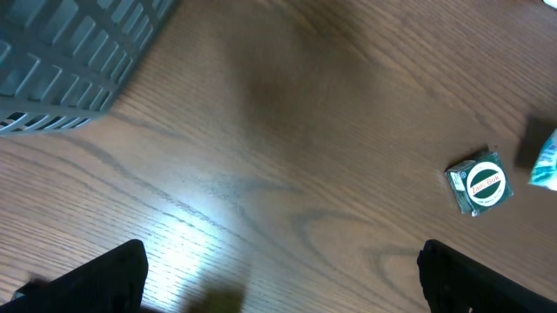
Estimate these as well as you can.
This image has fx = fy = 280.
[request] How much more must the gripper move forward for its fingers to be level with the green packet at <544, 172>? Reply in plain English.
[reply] Looks like 233mm.
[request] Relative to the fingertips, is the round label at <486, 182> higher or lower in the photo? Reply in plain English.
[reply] In the photo, the round label at <486, 182> appears higher than the fingertips.
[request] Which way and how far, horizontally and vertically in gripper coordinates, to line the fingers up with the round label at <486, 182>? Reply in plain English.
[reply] It's 259mm to the right and 111mm down in the gripper's frame.
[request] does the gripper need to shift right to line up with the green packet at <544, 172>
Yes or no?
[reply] Yes
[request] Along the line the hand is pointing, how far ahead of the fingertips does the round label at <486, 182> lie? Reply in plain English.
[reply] Looks like 233mm.
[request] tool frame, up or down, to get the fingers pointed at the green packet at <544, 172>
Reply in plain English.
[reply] It's down in the gripper's frame.
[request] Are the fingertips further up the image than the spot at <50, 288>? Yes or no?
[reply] Yes.
